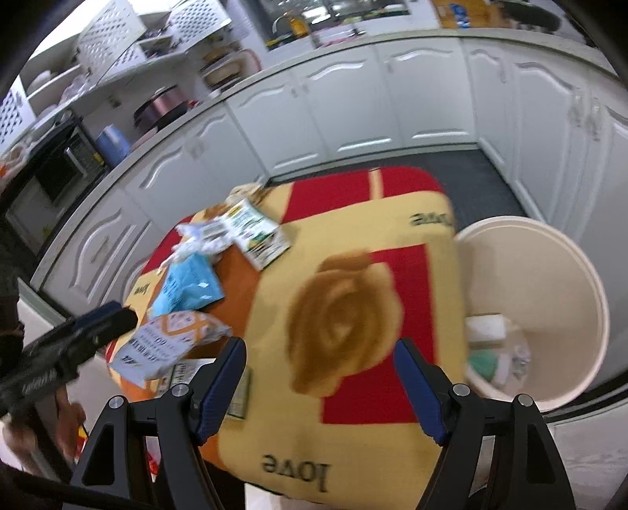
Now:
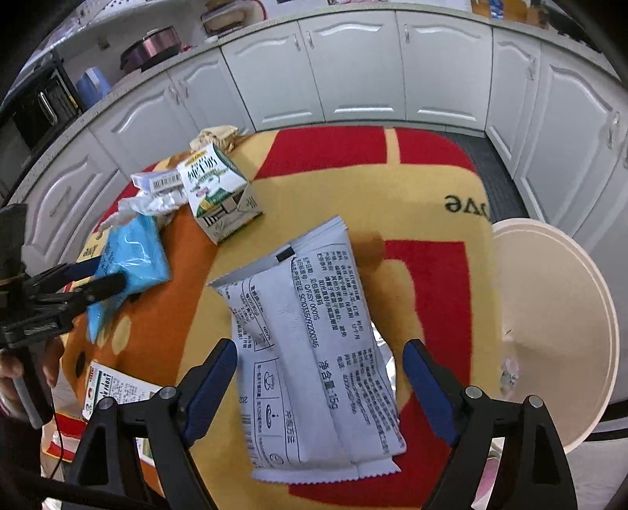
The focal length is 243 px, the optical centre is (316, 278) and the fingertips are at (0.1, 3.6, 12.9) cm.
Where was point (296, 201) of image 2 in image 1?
[312, 235]
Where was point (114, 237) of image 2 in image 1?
[175, 270]
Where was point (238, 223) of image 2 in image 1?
[275, 254]
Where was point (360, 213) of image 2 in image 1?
[356, 237]
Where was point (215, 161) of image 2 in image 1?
[252, 213]
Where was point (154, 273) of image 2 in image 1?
[211, 294]
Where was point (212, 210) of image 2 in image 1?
[256, 247]
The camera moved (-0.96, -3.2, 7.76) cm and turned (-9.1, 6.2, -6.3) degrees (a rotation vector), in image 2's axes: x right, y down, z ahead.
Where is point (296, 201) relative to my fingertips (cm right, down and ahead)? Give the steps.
Match in image 1: (312, 235)
Lens distortion: small
With the camera's turn undone = (312, 235) rotated by (9.1, -6.2, 6.3) degrees = (292, 192)
Disparity in y = 192 - 201 = -9 px, too small to triangulate
Depth ≈ 18.6 cm
Right of the camera ≈ -1.6 cm
Down from the camera ≈ -6.2 cm
Offset = (right, down, depth) - fingertips = (-1.6, -6.2, 18.6) - (0.1, 3.6, 12.9) = (-1.7, -9.8, 5.7) cm
Between the fingers? no
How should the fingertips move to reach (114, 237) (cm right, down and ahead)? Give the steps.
Match in image 1: (175, 270)
Lens distortion: too large to triangulate
Depth ≈ 17.3 cm
Right of the camera ≈ -19.7 cm
Down from the camera ≈ -4.0 cm
Offset = (right, down, depth) - fingertips = (-19.7, -4.0, 17.3) - (0.1, 3.6, 12.9) = (-19.8, -7.6, 4.4) cm
Between the fingers? no
